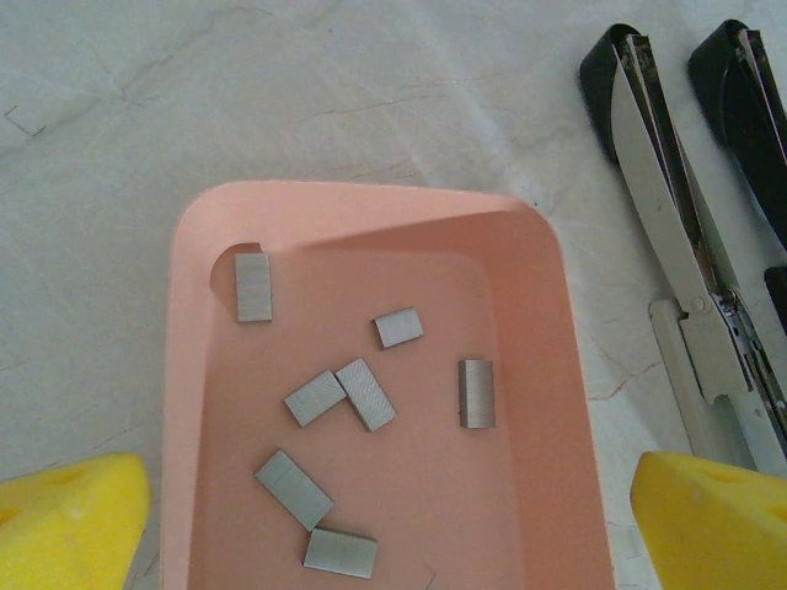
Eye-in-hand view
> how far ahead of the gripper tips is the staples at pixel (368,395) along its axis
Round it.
3 inches forward.
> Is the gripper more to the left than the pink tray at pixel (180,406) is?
Nope.
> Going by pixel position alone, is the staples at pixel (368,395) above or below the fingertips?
Above.
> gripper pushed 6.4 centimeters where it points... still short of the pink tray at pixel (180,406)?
Nope.
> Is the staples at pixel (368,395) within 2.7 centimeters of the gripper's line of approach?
Nope.
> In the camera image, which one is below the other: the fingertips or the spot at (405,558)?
The spot at (405,558).
